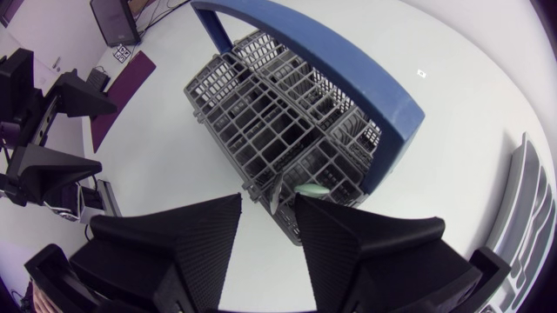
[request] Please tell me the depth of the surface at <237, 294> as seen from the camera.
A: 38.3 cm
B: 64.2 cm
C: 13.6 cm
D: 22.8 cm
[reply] D
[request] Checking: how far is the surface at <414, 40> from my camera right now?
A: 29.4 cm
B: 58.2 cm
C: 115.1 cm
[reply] A
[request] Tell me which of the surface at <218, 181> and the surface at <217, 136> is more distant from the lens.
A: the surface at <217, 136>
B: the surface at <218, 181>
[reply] B
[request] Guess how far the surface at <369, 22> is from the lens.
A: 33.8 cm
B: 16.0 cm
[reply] A
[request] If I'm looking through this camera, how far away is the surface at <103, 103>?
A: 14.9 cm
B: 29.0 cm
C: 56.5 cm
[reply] A
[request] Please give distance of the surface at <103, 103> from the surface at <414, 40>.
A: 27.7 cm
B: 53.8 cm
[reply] B
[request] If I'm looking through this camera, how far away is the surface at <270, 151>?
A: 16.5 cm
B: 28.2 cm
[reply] A
